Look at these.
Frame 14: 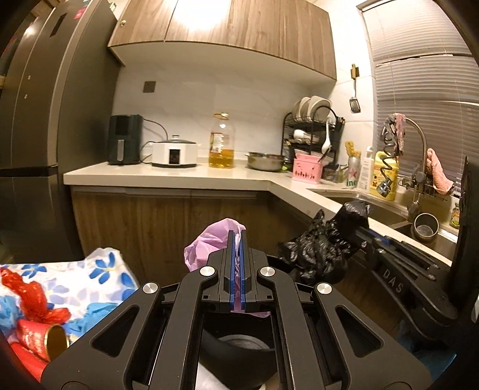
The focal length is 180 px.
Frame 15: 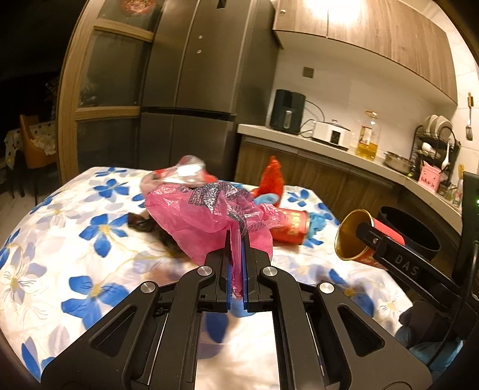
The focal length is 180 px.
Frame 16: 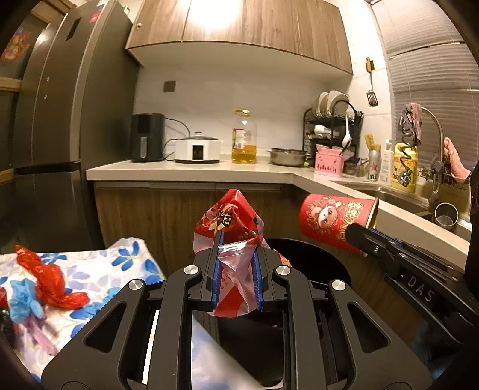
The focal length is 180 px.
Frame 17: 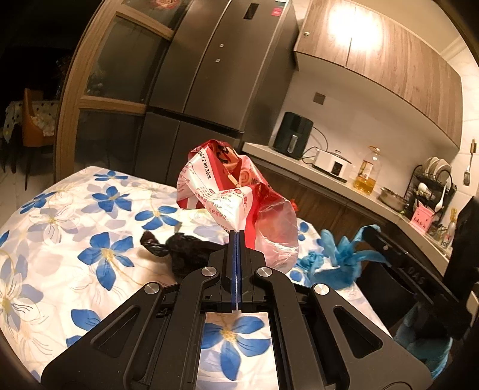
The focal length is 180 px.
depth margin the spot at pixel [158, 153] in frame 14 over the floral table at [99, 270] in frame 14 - 58.5 centimetres
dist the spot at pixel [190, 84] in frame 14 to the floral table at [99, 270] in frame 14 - 123.1 centimetres
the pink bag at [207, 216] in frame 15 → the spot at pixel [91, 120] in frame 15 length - 118.4 centimetres
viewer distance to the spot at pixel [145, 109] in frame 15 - 104.5 centimetres
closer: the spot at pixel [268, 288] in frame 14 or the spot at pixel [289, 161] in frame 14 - The spot at pixel [268, 288] in frame 14
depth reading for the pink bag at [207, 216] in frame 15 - 11.2 centimetres
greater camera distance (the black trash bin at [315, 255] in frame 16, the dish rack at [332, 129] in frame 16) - The dish rack
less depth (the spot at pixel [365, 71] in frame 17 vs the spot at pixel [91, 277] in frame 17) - The spot at pixel [91, 277] in frame 17
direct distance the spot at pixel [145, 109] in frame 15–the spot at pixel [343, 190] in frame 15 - 132.1 centimetres
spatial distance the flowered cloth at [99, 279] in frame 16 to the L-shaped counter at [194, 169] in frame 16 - 54.6 centimetres
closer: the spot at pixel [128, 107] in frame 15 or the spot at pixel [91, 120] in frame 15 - The spot at pixel [91, 120] in frame 15
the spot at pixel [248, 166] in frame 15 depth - 101.7 centimetres
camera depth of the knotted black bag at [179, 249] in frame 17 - 23.3 centimetres
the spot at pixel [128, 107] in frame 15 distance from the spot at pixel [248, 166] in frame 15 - 92.5 centimetres
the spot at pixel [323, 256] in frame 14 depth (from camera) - 14.8 centimetres
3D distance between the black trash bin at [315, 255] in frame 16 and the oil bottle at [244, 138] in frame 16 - 86.4 centimetres
